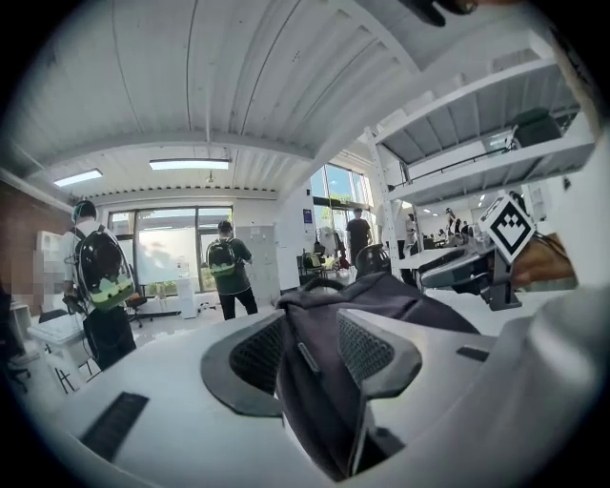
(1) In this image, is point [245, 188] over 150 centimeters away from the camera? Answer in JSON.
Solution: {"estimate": true}
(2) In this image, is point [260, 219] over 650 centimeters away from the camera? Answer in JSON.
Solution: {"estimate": false}
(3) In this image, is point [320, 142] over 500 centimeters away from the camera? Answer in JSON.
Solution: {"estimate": false}
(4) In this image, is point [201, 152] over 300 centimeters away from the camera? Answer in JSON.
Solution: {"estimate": false}
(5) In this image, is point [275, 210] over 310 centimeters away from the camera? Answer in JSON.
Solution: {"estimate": true}
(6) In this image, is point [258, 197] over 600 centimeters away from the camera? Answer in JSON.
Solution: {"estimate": false}
